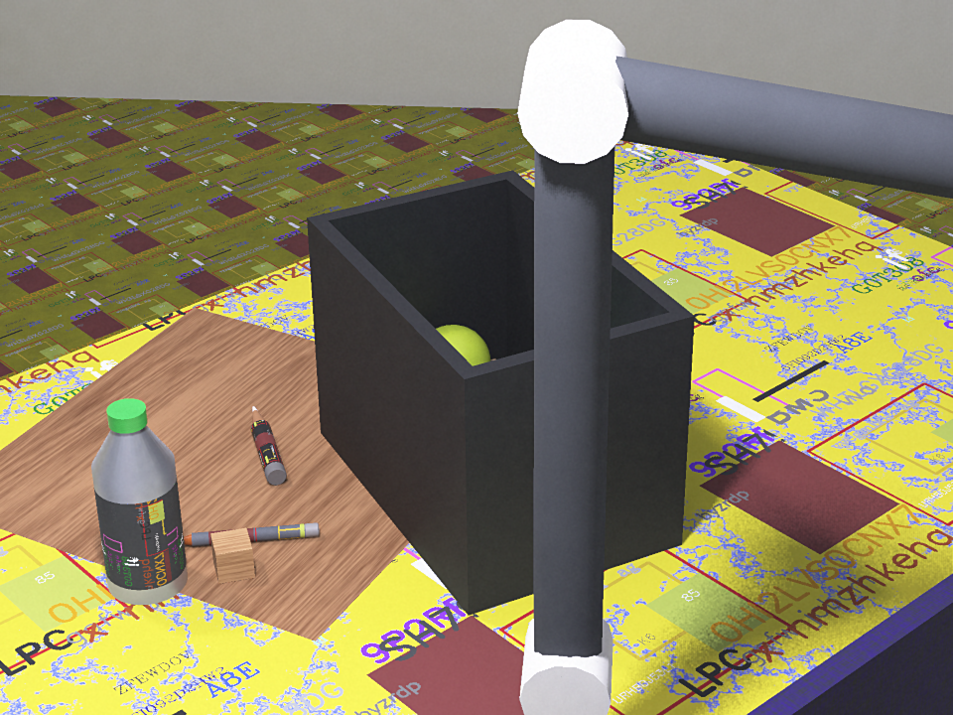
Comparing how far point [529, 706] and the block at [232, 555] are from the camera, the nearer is point [529, 706].
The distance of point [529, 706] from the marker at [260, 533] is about 0.4 metres.
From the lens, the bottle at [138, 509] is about 1.5 metres away.
